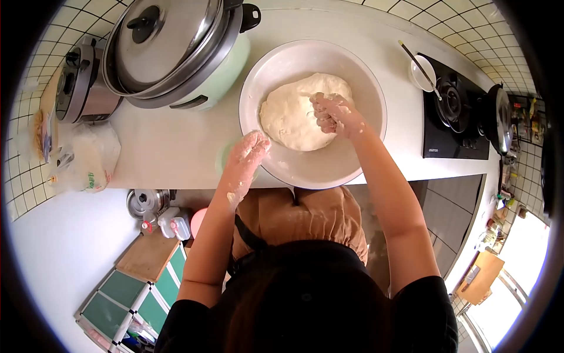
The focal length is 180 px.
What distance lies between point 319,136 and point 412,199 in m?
0.282

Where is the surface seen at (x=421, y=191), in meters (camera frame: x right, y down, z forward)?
(1.190, 0.144, 1.173)

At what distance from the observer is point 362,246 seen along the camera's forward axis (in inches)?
14.57

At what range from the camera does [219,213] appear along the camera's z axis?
267 millimetres

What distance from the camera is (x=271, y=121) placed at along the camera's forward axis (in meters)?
0.424

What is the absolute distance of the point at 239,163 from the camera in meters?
0.247

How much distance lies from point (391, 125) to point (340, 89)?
205 mm

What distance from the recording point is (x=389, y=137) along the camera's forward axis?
466 mm

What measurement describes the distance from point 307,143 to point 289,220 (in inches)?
7.94

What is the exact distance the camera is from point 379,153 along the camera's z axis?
0.267 metres

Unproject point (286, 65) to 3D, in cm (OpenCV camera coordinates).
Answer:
(1.9, -27.4, 39.4)

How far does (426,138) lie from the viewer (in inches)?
18.89

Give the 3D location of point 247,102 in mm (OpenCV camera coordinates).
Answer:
(-70, -156, 370)

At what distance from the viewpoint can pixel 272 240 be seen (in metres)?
0.359

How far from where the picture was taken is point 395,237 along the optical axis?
0.255 m
